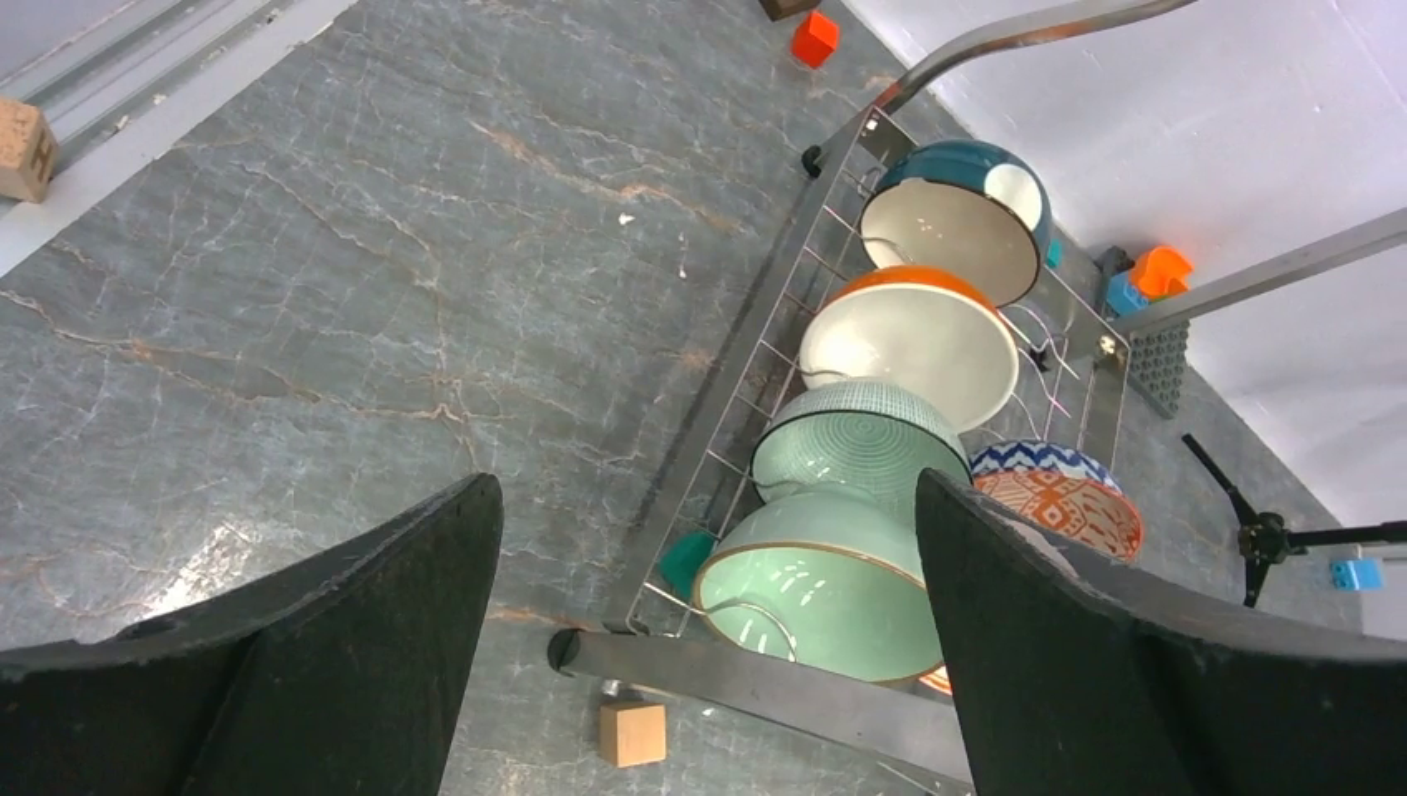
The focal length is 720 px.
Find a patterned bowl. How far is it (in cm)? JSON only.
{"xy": [1067, 504], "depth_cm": 39.6}
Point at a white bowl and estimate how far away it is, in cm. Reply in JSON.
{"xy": [906, 332], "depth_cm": 38.8}
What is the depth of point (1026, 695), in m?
0.10
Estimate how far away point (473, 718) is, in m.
0.33
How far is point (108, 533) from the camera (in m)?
0.28
